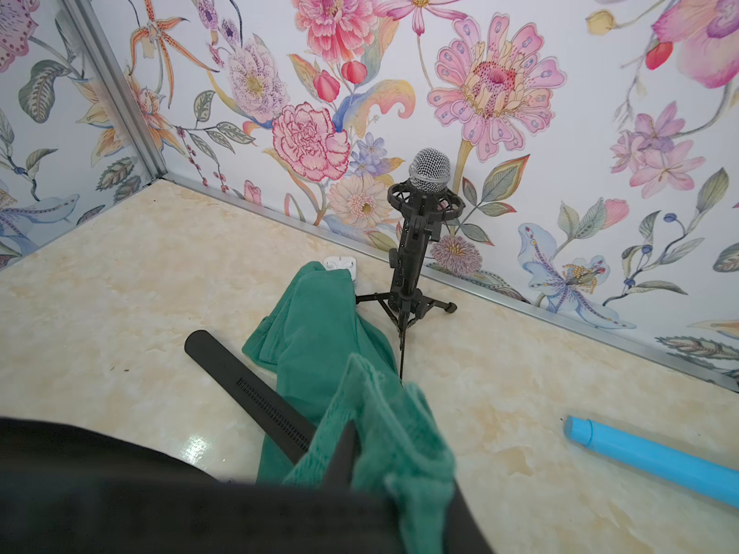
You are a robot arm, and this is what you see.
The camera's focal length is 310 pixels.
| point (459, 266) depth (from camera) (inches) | 21.5 |
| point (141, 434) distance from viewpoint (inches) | 15.0 |
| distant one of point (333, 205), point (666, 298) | point (333, 205) |
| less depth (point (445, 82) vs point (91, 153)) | point (445, 82) |
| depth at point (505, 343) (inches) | 18.1 |
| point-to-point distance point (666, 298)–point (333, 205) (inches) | 21.3 |
